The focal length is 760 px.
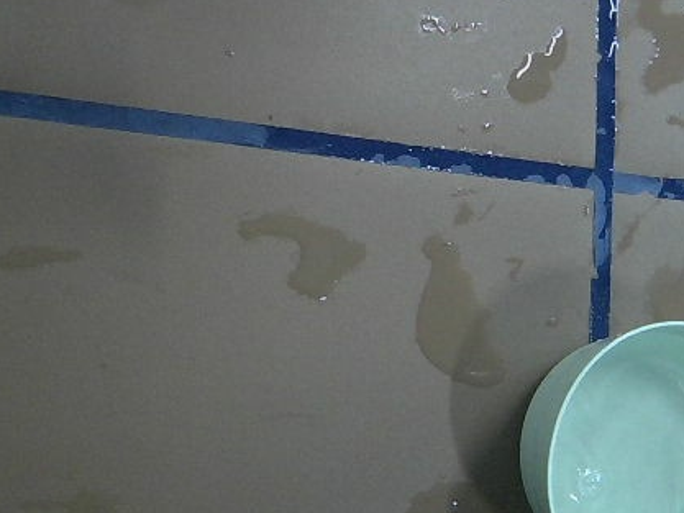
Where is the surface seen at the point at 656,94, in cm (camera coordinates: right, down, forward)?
(15.4, -7.9, 36.7)

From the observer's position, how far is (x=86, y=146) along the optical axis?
11.66 inches

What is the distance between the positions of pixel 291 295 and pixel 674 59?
0.224m

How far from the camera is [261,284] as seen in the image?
1.027ft

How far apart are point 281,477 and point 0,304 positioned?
0.127 meters

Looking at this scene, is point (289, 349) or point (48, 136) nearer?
point (48, 136)

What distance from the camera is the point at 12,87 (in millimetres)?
289

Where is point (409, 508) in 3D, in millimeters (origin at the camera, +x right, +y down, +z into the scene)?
(28, 105, 326)

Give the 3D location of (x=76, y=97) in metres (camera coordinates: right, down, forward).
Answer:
(-0.103, -0.062, 0.295)

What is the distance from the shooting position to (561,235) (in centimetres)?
35.0

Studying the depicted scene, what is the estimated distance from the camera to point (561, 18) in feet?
1.161

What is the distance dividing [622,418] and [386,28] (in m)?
0.204

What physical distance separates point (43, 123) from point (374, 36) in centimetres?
14.2

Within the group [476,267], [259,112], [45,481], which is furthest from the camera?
[476,267]

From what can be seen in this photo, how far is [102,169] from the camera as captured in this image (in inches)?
11.71

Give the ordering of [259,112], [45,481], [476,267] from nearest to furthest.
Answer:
[45,481] → [259,112] → [476,267]

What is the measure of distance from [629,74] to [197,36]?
20.5cm

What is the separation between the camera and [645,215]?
362 millimetres

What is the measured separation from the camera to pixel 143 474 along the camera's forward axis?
299 mm

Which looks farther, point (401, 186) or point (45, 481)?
point (401, 186)

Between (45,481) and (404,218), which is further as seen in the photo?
(404,218)

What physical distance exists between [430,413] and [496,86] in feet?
0.489

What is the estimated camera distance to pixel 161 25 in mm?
305
